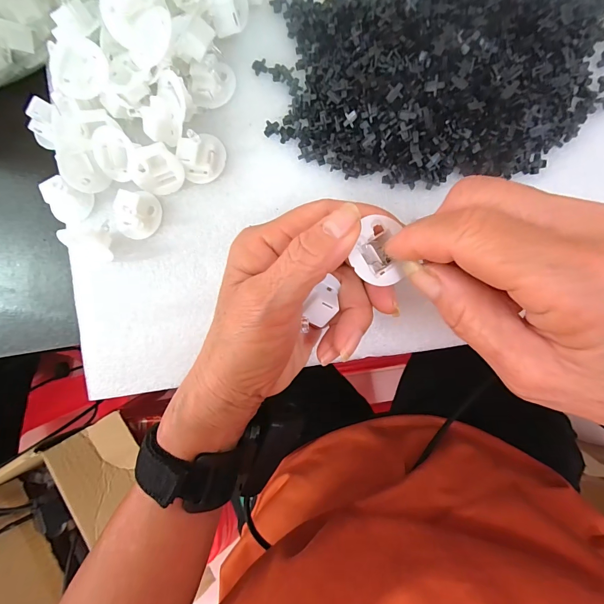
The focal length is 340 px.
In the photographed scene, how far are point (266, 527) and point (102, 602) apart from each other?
144 mm

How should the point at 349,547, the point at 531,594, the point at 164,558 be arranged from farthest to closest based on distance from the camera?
the point at 349,547, the point at 164,558, the point at 531,594

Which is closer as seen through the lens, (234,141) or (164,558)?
(164,558)

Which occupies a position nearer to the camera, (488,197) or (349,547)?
(488,197)

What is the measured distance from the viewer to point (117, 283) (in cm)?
23.6

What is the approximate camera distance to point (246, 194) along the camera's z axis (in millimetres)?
227

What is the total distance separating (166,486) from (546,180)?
0.271m

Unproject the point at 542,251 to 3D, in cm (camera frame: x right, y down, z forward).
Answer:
(7.3, -1.5, 10.4)

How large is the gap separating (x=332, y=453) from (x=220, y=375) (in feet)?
0.680

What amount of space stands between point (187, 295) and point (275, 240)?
0.095m

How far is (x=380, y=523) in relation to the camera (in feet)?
0.761

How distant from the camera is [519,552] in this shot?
0.639ft

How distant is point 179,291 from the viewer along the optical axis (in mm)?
231

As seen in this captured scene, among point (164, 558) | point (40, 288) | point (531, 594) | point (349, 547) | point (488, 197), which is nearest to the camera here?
point (488, 197)

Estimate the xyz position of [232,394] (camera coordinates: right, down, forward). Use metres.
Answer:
(-0.035, 0.047, 0.175)

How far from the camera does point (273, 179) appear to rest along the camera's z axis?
8.87 inches

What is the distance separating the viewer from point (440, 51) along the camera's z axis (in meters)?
0.187

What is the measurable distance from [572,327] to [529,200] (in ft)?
0.153

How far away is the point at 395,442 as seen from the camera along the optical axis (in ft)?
1.033

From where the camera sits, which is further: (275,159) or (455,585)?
(275,159)

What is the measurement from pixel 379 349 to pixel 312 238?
103 millimetres

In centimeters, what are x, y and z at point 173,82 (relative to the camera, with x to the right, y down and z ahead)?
(-7.8, -13.3, 20.9)

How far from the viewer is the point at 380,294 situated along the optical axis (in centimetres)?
17.3
